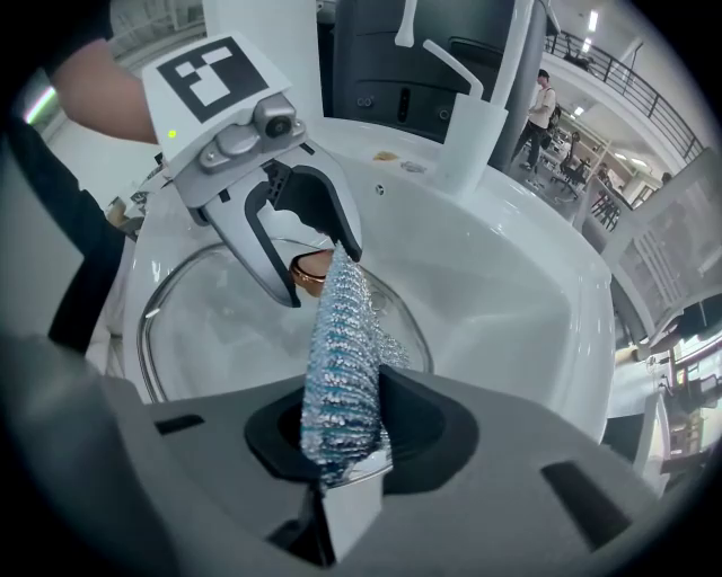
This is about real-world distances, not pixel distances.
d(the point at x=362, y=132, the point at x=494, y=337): 433 millimeters
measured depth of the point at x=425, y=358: 230 millimeters
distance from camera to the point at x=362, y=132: 279 millimeters
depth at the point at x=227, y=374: 215 millimeters
